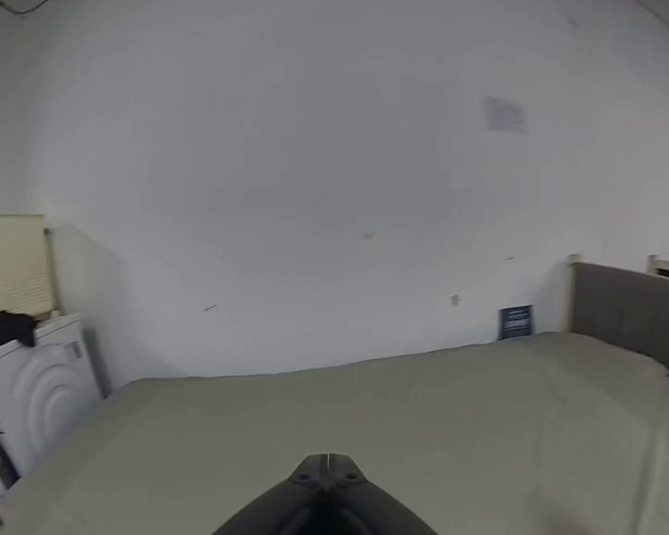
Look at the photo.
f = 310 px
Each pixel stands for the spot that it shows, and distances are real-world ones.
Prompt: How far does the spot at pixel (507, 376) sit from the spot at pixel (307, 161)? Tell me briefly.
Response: I get 101.6 centimetres.

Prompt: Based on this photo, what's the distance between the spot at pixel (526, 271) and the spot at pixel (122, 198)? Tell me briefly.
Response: That's roughly 175.8 centimetres.

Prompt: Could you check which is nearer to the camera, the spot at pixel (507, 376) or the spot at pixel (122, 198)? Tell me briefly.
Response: That's the spot at pixel (507, 376).

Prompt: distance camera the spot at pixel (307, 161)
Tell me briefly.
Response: Close to 113.4 centimetres.

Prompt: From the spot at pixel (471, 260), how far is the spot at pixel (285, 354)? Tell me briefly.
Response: ~84.3 centimetres

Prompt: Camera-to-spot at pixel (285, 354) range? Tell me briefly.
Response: That's 117.7 centimetres.

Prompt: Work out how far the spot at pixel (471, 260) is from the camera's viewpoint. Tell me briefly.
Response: 119.1 centimetres from the camera.

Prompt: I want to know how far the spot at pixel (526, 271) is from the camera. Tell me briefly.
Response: About 120.7 centimetres from the camera.

